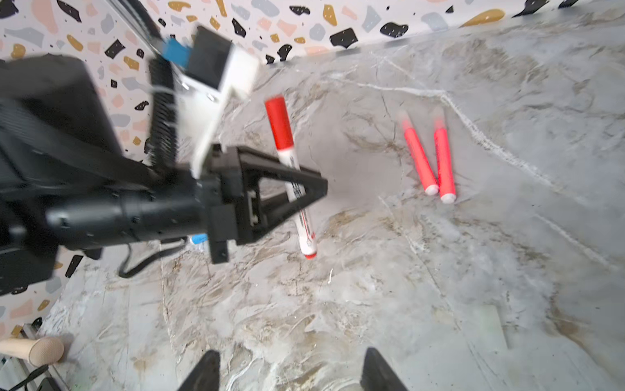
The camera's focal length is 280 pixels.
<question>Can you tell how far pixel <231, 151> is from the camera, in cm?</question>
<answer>It's about 22.4 cm away.</answer>
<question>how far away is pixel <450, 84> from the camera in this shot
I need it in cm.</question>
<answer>41.8 cm.</answer>
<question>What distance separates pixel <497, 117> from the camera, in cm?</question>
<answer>Close to 36.4 cm.</answer>
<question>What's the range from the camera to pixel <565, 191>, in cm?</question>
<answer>Approximately 29.5 cm.</answer>
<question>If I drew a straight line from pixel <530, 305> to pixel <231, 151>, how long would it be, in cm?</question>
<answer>approx 29.3 cm</answer>
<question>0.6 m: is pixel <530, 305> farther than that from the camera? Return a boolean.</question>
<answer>False</answer>
